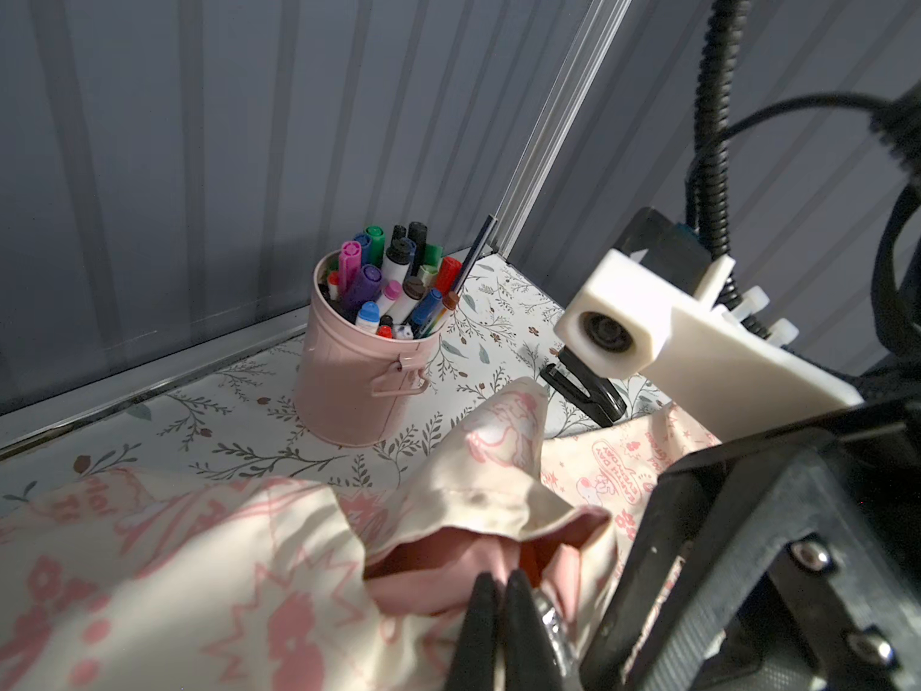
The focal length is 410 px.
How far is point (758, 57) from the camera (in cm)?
46.8
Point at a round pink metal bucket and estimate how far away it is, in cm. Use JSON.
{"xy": [360, 373], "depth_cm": 27.2}
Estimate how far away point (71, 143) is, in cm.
20.6
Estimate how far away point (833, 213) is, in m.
0.483
